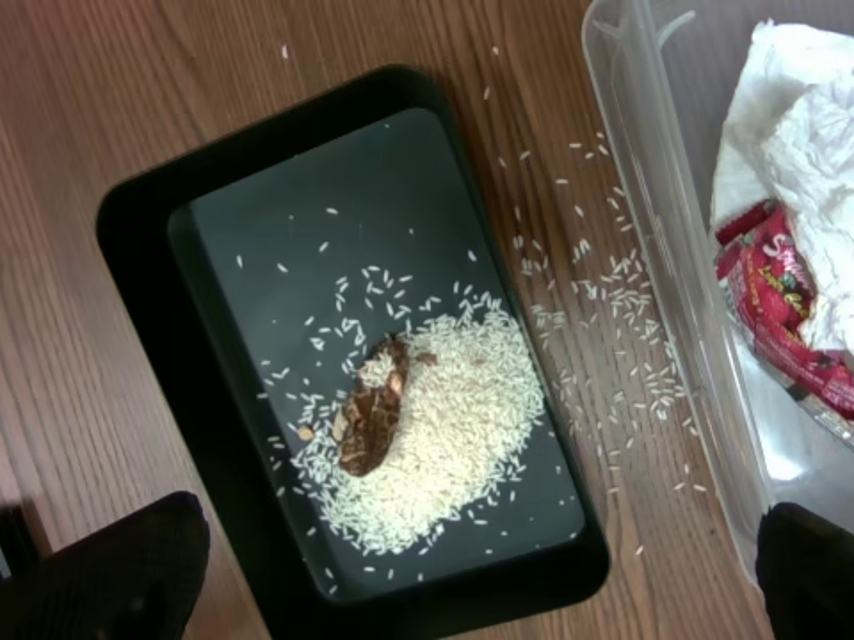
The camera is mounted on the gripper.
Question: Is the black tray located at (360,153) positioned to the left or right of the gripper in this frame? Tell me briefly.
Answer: Looks like left.

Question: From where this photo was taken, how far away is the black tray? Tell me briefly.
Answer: The camera is 300 mm from the black tray.

